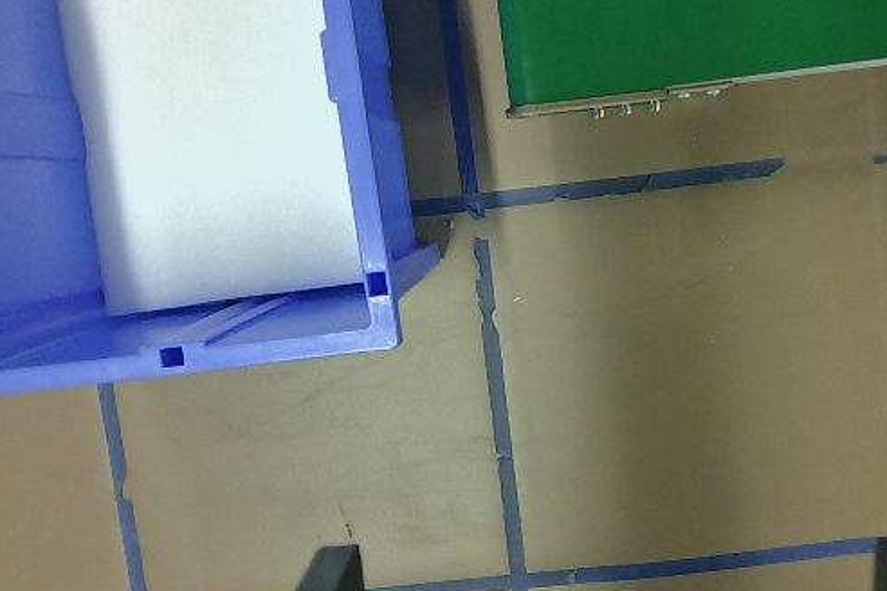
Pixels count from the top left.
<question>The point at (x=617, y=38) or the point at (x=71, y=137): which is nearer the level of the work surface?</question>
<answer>point at (x=71, y=137)</answer>
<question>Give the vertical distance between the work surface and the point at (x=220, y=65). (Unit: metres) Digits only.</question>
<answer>0.035</answer>
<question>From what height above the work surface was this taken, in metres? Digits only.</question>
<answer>0.493</answer>
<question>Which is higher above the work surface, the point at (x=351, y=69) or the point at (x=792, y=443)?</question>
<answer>point at (x=351, y=69)</answer>
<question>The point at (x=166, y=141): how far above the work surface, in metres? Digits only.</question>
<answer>0.037</answer>
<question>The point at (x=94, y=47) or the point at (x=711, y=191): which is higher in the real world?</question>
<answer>point at (x=94, y=47)</answer>
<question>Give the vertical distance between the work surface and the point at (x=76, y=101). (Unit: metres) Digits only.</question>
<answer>0.037</answer>
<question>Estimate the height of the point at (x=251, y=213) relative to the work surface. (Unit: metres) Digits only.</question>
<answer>0.037</answer>
